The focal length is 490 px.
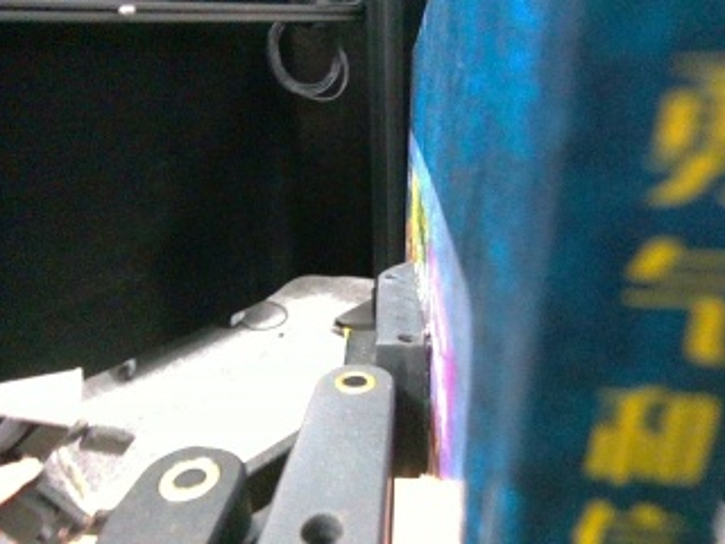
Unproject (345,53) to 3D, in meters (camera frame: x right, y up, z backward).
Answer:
(-0.048, 0.653, -1.474)

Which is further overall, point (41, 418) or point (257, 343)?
point (257, 343)

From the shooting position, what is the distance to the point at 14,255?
3.890ft

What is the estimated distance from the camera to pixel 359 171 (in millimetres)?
1660

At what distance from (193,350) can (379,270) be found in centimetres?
70.8

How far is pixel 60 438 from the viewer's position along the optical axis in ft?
1.331

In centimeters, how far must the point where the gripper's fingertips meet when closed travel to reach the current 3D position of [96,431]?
46.2

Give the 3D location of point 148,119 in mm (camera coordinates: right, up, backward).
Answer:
(-539, 387, -1282)

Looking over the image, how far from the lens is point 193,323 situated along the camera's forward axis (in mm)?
1637

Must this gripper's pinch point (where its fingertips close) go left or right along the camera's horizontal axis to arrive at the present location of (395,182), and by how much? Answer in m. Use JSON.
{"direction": "right", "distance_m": 0.093}

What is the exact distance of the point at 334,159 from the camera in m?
1.660

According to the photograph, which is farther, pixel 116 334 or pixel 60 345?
pixel 116 334

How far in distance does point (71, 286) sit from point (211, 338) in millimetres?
599

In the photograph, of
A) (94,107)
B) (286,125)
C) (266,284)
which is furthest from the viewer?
(266,284)

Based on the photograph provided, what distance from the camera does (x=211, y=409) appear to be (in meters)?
1.487

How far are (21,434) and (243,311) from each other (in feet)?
5.021

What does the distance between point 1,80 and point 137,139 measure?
0.949ft

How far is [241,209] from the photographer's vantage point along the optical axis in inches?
62.43

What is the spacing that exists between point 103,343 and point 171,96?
70.4cm

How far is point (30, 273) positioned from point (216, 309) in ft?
1.837

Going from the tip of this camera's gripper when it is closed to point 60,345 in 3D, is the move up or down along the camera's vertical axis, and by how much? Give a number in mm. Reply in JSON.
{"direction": "down", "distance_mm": 186}

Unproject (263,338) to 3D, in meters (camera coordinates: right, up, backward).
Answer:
(-0.352, -0.242, -1.810)

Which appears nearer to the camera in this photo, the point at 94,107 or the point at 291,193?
the point at 94,107

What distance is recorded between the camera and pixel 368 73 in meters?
1.478

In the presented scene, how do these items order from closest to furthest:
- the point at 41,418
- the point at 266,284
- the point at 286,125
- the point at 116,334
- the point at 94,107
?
the point at 41,418, the point at 94,107, the point at 116,334, the point at 286,125, the point at 266,284

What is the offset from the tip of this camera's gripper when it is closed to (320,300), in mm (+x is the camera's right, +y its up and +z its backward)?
(-183, -109, -1912)

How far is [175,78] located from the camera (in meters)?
1.291
